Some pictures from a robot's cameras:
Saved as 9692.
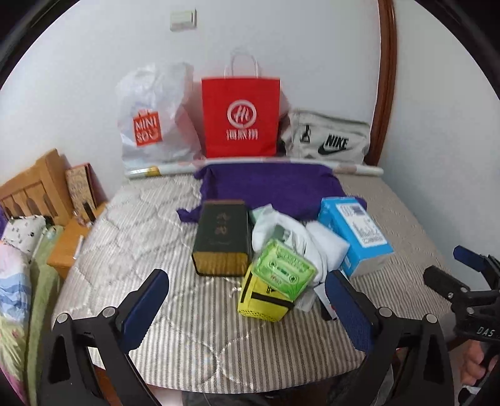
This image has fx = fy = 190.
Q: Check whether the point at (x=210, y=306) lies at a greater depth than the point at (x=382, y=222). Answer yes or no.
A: no
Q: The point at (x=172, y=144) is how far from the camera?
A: It's roughly 48 cm from the lens.
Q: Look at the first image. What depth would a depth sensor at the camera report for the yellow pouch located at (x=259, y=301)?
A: Maybe 24 cm.
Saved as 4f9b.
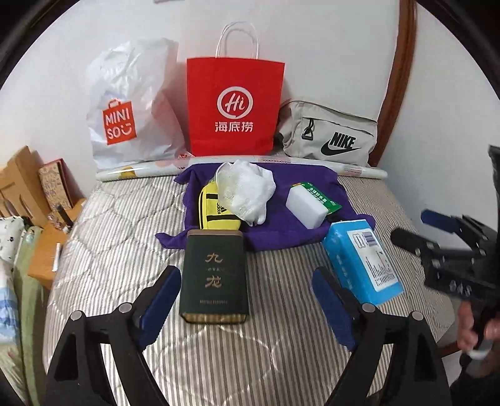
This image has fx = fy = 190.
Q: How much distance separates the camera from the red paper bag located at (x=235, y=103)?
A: Around 40 cm.
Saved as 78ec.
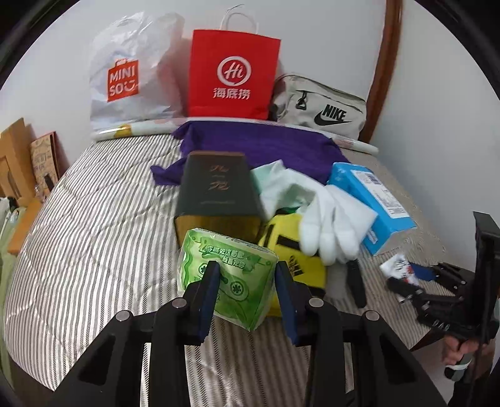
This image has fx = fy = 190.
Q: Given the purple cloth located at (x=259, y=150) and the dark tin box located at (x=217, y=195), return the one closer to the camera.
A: I'd say the dark tin box.
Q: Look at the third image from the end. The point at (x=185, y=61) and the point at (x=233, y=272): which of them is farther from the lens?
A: It's the point at (x=185, y=61).
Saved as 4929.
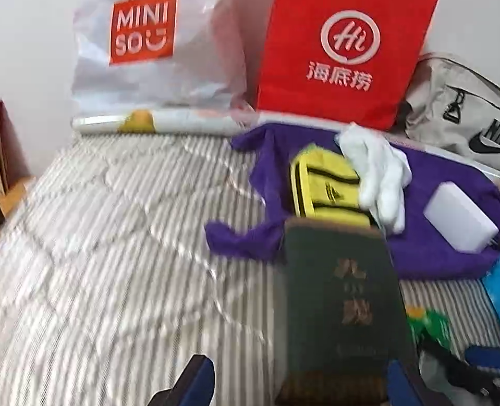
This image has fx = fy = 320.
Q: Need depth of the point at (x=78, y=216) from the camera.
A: Looks like 30 cm.
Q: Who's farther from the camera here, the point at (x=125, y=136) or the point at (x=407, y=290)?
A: Looks like the point at (x=125, y=136).
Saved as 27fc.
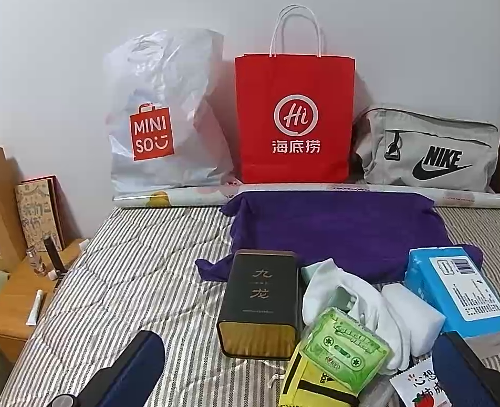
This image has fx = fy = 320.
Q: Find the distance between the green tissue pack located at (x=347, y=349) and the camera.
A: 26 cm from the camera.
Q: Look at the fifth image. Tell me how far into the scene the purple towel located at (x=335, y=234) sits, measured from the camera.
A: 51 cm.
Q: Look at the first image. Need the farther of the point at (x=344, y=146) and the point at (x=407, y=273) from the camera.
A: My answer is the point at (x=344, y=146).
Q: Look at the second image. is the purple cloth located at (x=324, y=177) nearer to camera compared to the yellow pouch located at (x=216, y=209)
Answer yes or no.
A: no
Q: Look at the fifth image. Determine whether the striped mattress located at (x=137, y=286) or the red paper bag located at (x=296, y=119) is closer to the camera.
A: That's the striped mattress.
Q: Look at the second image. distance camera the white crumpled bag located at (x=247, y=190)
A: Looks like 32 cm.
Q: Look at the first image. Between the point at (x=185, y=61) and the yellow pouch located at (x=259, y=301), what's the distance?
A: It's about 70 cm.
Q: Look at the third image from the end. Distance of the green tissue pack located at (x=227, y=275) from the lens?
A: 11 cm, roughly.
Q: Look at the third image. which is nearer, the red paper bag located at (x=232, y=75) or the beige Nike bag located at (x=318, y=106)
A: The red paper bag sits closer.
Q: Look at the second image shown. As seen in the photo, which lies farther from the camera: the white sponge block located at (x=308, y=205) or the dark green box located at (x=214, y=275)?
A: The white sponge block is further away.
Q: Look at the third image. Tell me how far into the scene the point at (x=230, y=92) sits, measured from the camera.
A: The depth is 42 cm.
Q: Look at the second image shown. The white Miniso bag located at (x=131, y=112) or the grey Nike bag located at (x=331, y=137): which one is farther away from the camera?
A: The grey Nike bag is deeper.
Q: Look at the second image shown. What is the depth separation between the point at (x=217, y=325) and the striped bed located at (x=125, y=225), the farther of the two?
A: It's 9 cm farther away.
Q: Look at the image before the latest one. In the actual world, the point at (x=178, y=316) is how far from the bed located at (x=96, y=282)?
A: Best guess: 8 cm.
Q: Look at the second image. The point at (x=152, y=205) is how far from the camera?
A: Roughly 37 cm from the viewpoint.
